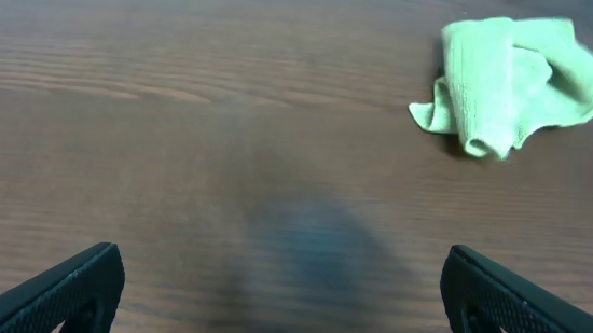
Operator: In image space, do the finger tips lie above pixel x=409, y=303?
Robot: Yes.
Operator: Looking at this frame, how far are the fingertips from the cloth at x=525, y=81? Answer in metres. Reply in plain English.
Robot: The Euclidean distance from the gripper fingertips to the cloth is 0.304 m.
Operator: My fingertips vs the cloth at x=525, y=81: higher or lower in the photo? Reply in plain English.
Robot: The fingertips are lower in the photo.
